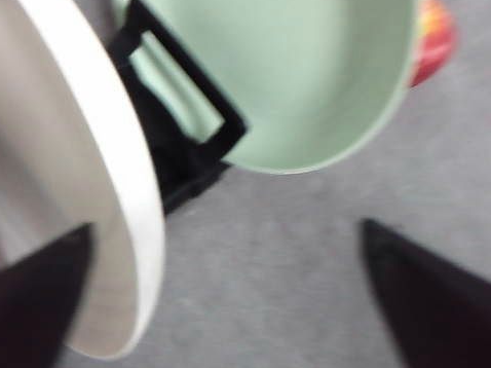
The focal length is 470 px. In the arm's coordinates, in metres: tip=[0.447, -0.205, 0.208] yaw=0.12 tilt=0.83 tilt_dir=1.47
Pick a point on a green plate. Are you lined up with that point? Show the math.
Green plate: at (282, 19)
Spot straight below the gripper: (157, 319)
Offset right in the image ≈ 0.051 m
Offset up in the image ≈ 0.153 m
Image right, in the arm's axes = (cos(yaw), sin(yaw)) = (cos(0.12), sin(0.12)) = (0.993, 0.120)
Image up, in the arm's axes = (-sin(yaw), cos(yaw)) = (-0.120, 0.993)
Move = offset right × image right + offset up × image up = 0.051 × (0.993, 0.120) + 0.153 × (-0.120, 0.993) = (0.032, 0.158) m
Goal = tip + move = (0.447, -0.205) + (0.032, 0.158) = (0.479, -0.047) m
Distance to move = √(0.032² + 0.158²) = 0.161 m
Lined up (within 0.02 m)? 0.161 ≥ 0.02, so no
